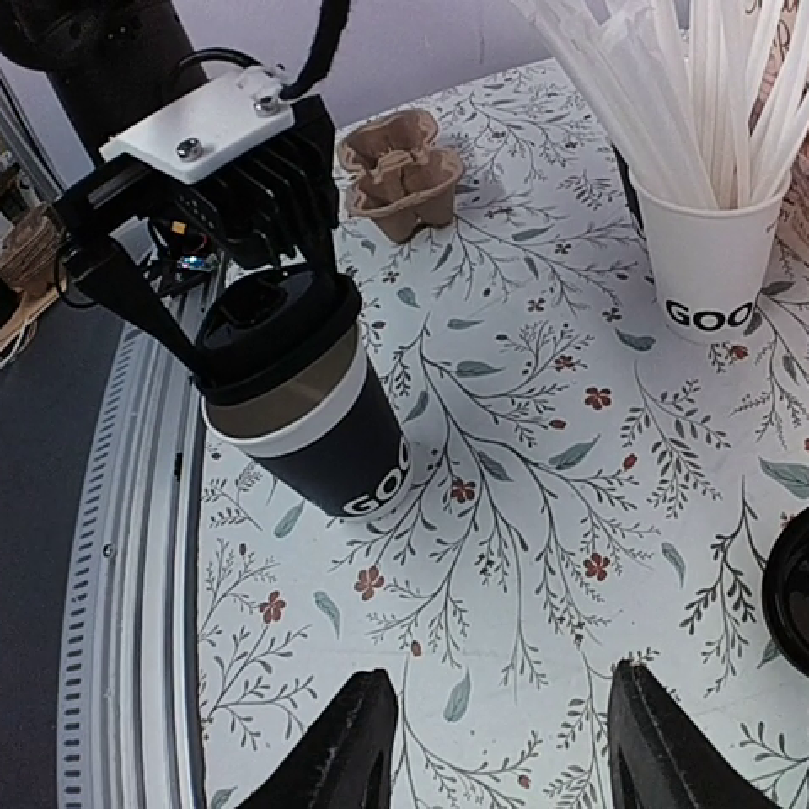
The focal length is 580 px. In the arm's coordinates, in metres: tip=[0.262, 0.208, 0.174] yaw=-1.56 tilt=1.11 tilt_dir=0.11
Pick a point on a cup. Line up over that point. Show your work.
Cup: at (707, 253)
Going straight down, the gripper lands at: (580, 745)
Offset right in the image: about 0.096 m
Offset up in the image: about 0.211 m
Image right, in the arm's axes = (cos(yaw), sin(yaw)) = (cos(-1.56), sin(-1.56)) = (0.011, -1.000)
Image up, in the arm's axes = (-sin(yaw), cos(yaw)) = (1.000, 0.011)
Move = offset right * image right + offset up * image up = 0.096 * (0.011, -1.000) + 0.211 * (1.000, 0.011) = (0.212, -0.094) m
Goal = tip + move = (0.262, 0.208) + (0.212, -0.094) = (0.474, 0.114) m
Distance to move = sqrt(0.212^2 + (-0.094)^2) = 0.232 m
Lined up already (within 0.02 m)? 0.232 >= 0.02, so no
